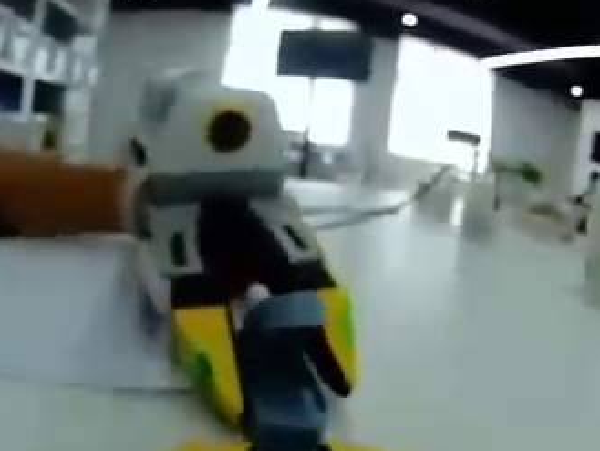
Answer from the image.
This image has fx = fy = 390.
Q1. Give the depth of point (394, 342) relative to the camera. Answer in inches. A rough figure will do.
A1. 9 in

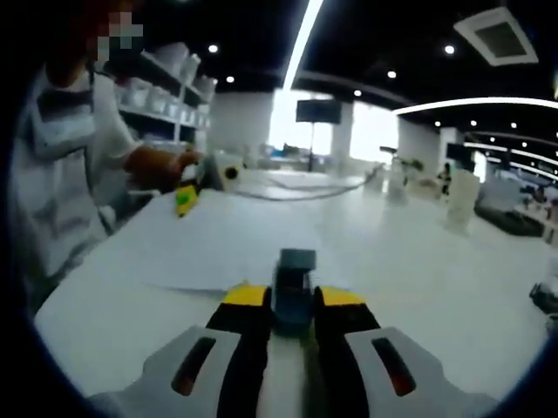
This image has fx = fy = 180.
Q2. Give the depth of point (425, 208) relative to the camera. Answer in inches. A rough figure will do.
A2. 18 in

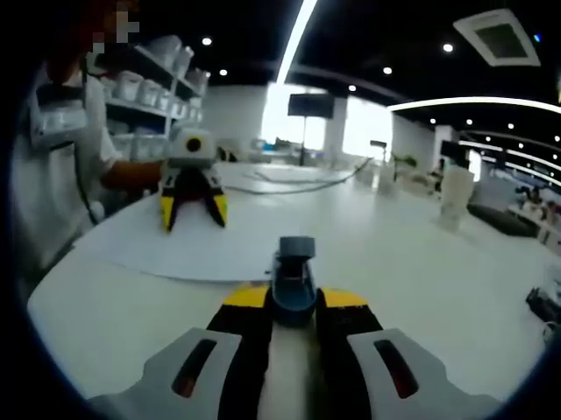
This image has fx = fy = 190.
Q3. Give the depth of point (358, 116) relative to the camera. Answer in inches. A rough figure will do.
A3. 173 in

